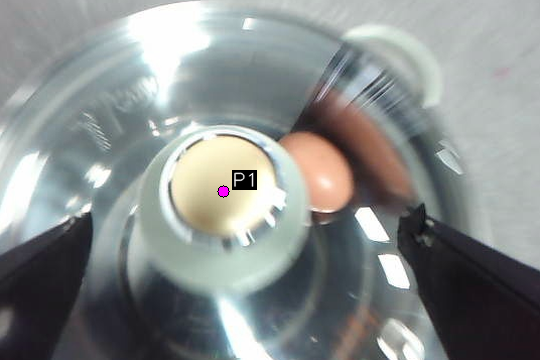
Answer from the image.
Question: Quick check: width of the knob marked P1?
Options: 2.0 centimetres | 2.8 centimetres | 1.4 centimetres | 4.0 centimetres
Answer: 4.0 centimetres

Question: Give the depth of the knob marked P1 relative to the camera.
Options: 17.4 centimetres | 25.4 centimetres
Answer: 17.4 centimetres

